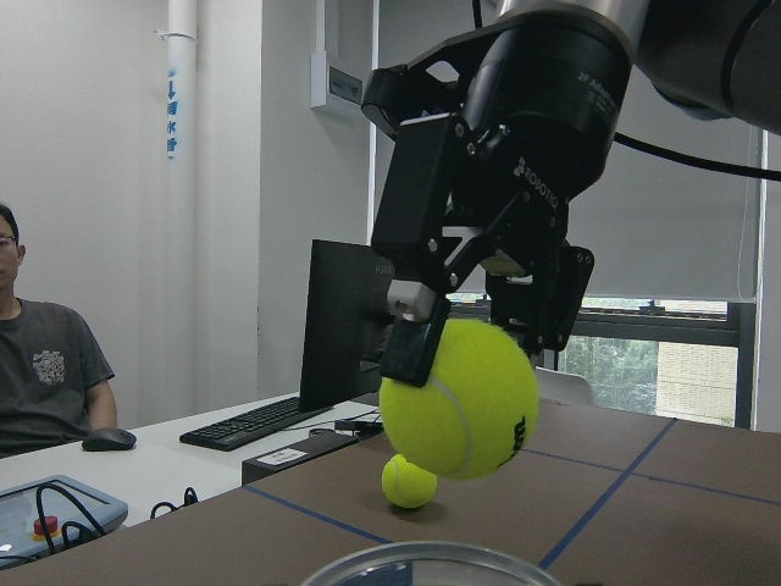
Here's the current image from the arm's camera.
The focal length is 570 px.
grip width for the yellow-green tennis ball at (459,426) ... 0.07 m
